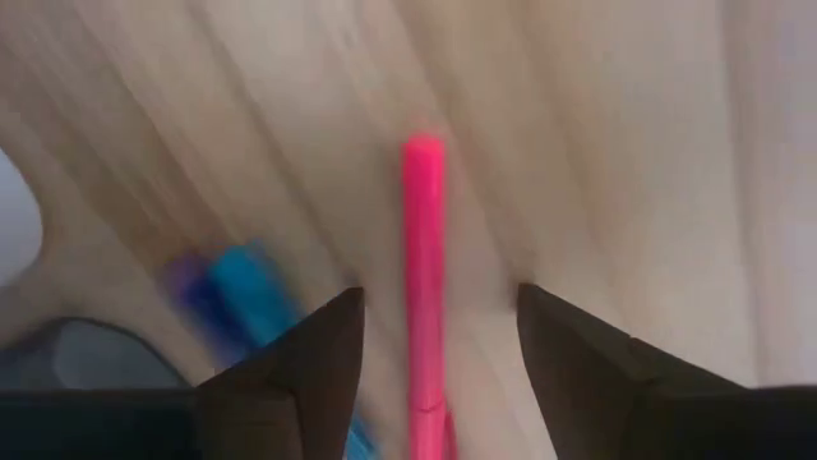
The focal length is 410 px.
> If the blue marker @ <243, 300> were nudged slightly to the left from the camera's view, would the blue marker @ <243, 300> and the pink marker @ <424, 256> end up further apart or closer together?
further apart
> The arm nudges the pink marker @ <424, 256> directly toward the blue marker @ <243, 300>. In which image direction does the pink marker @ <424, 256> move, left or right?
left
